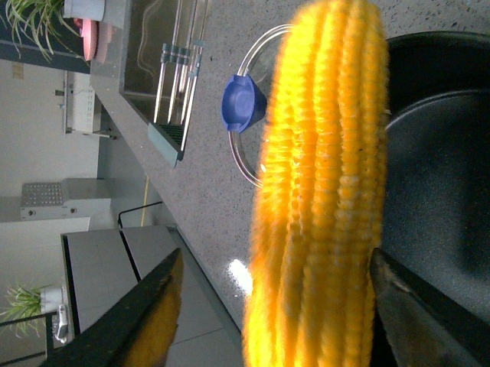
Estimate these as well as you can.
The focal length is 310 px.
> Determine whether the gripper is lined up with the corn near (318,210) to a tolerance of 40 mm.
Yes.
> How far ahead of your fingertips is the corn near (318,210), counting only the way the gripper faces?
Approximately 0.4 in.
